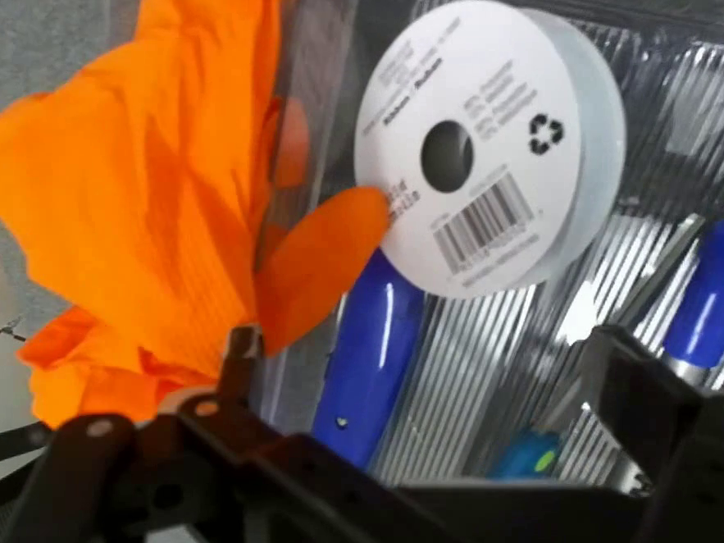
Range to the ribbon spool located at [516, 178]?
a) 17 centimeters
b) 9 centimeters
a
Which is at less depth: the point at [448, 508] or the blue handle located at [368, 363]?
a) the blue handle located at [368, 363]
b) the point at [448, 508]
b
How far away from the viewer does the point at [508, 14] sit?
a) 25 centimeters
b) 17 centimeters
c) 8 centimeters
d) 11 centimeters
b
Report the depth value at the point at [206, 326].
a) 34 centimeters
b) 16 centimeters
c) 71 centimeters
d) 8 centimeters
b
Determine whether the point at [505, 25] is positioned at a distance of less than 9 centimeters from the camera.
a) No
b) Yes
a
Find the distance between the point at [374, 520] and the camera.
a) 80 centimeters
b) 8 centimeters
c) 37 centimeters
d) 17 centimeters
b
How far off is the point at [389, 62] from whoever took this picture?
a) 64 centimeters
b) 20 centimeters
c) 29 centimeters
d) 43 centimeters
b
